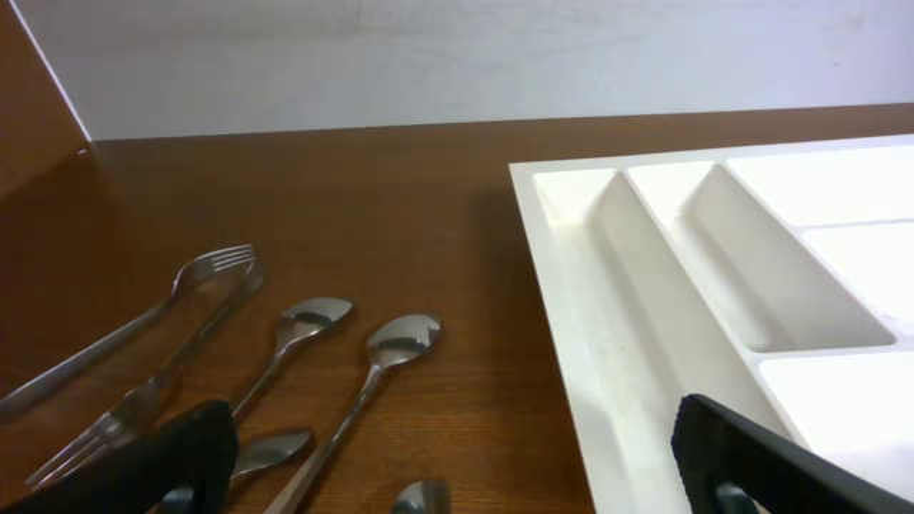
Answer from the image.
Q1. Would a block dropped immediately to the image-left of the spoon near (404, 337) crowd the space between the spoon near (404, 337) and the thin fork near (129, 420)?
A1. yes

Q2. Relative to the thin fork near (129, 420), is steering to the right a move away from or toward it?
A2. away from

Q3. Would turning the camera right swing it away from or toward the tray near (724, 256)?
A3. toward

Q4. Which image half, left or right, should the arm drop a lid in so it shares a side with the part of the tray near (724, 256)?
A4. right

